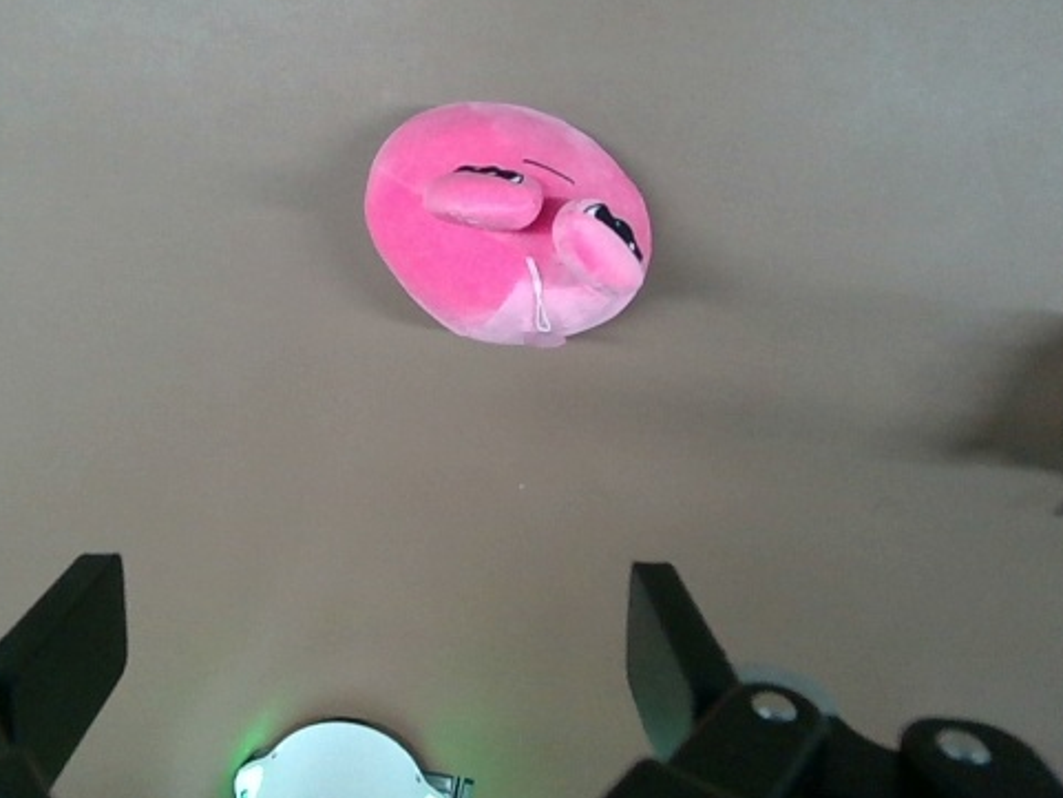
The direct distance between the bulging black eye located at (597, 211) and the pink toy located at (509, 226) works out to 5 cm.
The true width of the pink toy located at (509, 226) is 18 cm.
